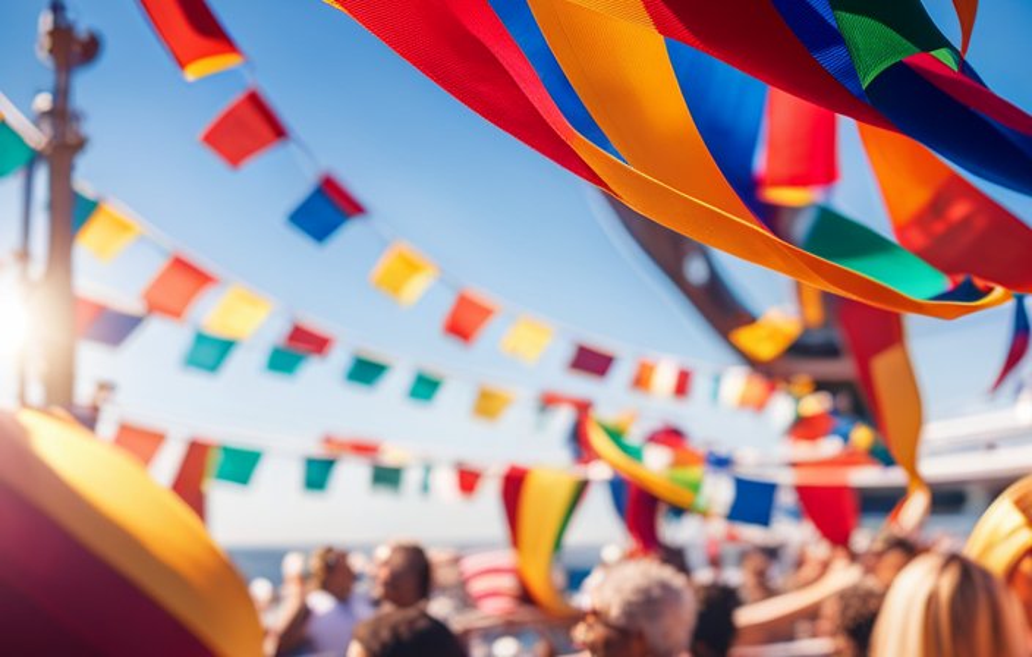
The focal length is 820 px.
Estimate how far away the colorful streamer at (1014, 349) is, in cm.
301.4
